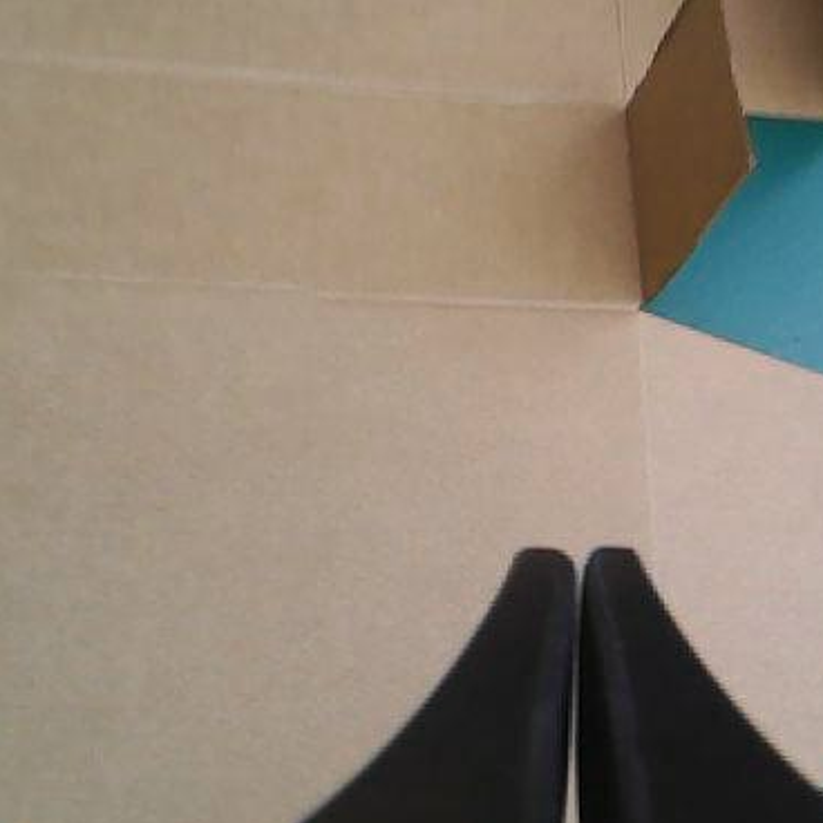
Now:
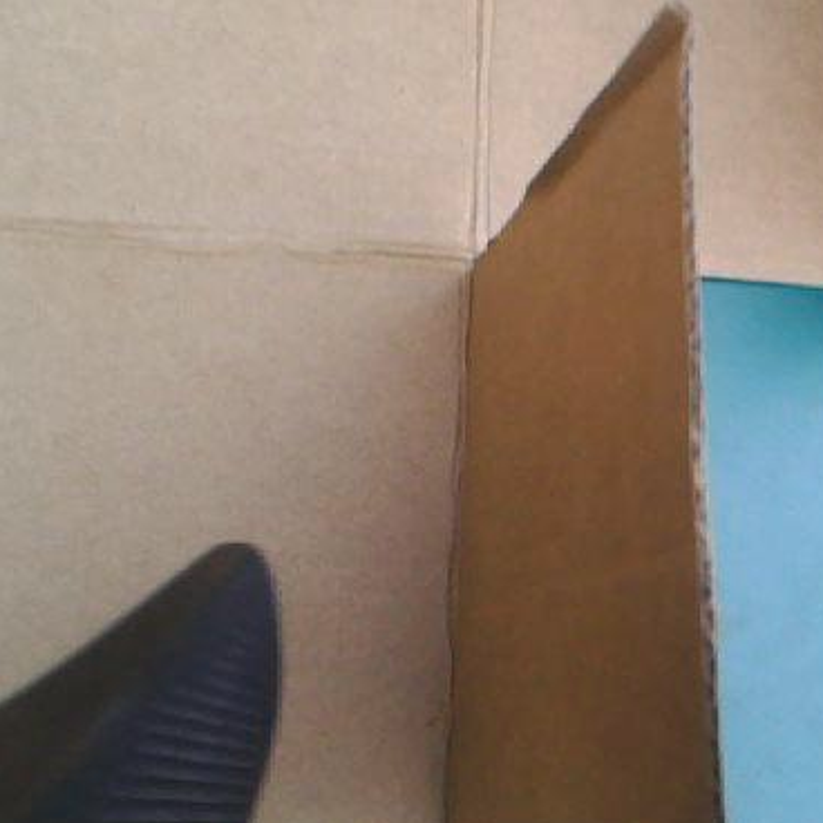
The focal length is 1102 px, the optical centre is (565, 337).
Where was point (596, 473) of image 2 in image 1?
[699, 108]
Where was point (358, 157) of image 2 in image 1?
[572, 67]
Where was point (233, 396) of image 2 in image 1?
[532, 156]
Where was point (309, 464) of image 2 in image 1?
[566, 181]
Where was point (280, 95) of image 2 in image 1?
[537, 43]
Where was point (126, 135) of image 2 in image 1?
[476, 59]
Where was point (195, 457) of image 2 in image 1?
[520, 177]
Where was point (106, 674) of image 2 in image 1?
on the gripper
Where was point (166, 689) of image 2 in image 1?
on the gripper
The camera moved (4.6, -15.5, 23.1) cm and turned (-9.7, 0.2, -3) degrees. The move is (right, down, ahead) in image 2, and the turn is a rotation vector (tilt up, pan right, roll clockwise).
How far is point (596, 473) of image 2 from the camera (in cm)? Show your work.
Match in image 1: (699, 108)
Lens distortion: small
Corrected for the turn = (699, 108) rotated by (9.7, -0.2, 3) degrees = (719, -88)
Shift in y = -88 - 473 = -561 px
Pixels from centre = -88 - 337 = -425 px
Depth = (focal length * move down - pixels from centre * move ahead) / shift = (1102 * (-15.5) - (-425) * 23.1) / (-561) = (-17081 - (-9817.5)) / (-561) = -7263.5 / (-561) = 12.9 cm
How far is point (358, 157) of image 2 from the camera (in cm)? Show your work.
Match in image 1: (572, 67)
Lens distortion: small
Corrected for the turn = (572, 67) rotated by (9.7, -0.2, 3) degrees = (588, -141)
Shift in y = -141 - 157 = -298 px
Pixels from centre = -141 - 337 = -478 px
Depth = (focal length * move down - pixels from centre * move ahead) / shift = (1102 * (-15.5) - (-478) * 23.1) / (-298) = (-17081 - (-11041.8)) / (-298) = -6039.2 / (-298) = 20.3 cm
